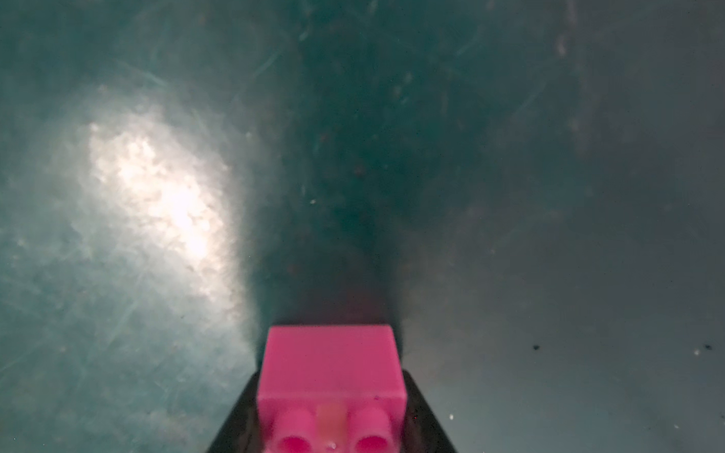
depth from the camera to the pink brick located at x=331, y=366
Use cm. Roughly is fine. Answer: 8cm
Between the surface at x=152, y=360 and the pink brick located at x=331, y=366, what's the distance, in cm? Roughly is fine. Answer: 5cm
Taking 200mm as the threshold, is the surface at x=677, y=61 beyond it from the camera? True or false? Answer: False
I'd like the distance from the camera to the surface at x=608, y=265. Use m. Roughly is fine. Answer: 0.10m
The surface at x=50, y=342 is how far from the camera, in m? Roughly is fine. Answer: 0.08m
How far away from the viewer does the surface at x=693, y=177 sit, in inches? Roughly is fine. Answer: 3in
